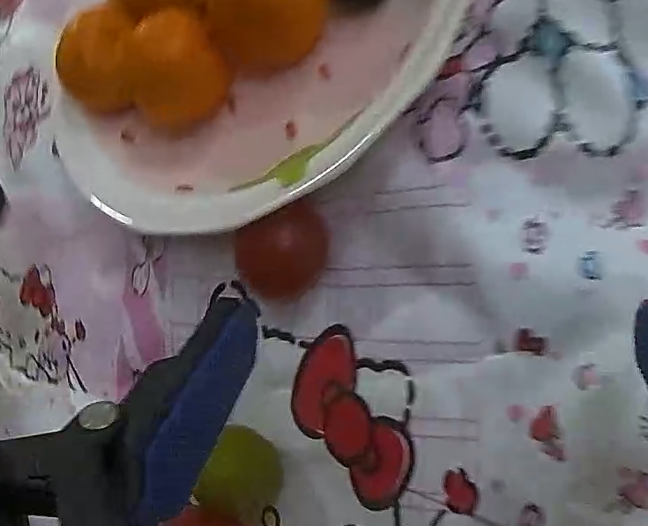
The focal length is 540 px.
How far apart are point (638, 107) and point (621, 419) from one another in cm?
8.9

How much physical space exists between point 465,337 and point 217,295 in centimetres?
9.0

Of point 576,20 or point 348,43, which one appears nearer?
point 576,20

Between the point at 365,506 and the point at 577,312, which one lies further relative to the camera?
the point at 365,506

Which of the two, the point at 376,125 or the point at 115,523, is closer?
the point at 115,523

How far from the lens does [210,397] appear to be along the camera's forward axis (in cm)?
10.1

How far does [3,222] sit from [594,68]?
271 mm

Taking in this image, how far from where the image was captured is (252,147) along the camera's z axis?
196 millimetres

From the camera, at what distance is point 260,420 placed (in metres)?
0.18

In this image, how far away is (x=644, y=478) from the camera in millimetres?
118

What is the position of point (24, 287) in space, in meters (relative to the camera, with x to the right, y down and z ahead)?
(-0.147, 0.018, 0.238)

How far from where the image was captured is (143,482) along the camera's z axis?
7.4cm

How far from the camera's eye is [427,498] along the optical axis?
0.15 m

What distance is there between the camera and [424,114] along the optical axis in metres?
0.16

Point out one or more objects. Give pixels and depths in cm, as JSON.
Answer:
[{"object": "red tomato", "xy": [283, 252], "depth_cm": 16.8}, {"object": "green grape", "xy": [243, 468], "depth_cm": 16.5}, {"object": "plate", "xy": [380, 111], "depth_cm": 15.2}, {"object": "oranges", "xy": [265, 5], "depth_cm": 16.6}]

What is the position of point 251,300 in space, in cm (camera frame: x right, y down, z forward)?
(-2.5, 1.3, 18.9)

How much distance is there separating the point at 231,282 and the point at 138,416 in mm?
109

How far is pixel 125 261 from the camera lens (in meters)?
0.21
